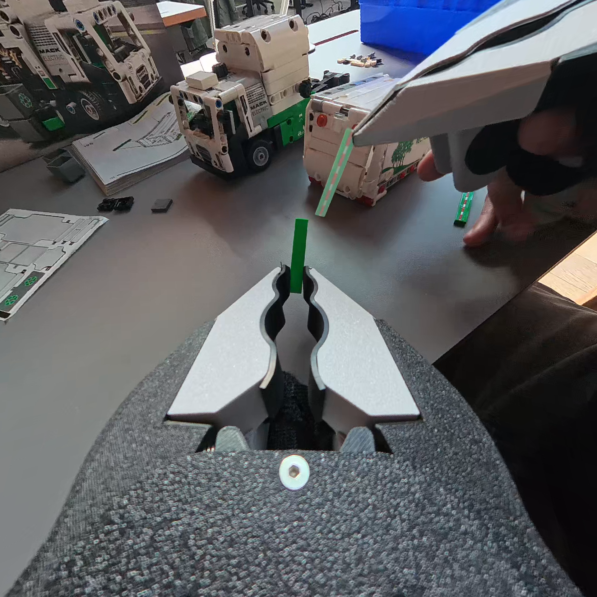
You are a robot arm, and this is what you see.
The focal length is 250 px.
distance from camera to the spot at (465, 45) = 4 inches
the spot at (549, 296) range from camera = 13 inches
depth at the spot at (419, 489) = 2 inches
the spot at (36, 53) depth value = 12 inches
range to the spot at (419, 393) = 3 inches
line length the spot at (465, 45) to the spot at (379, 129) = 2 inches
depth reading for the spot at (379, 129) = 4 inches
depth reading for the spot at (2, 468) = 5 inches
